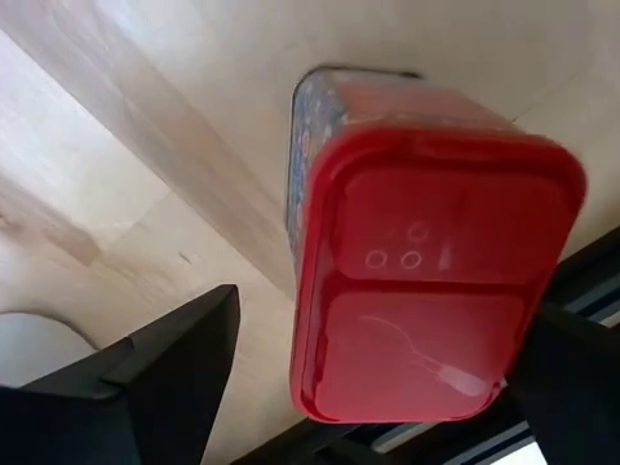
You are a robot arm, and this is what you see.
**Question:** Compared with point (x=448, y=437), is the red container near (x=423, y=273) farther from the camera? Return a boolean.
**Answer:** false

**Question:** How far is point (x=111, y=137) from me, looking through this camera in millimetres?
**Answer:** about 140 mm

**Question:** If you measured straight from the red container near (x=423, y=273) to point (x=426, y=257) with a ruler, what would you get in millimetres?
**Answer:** about 3 mm

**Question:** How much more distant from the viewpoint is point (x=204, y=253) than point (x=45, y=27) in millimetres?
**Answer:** about 39 mm

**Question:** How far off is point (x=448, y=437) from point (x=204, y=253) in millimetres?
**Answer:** about 144 mm

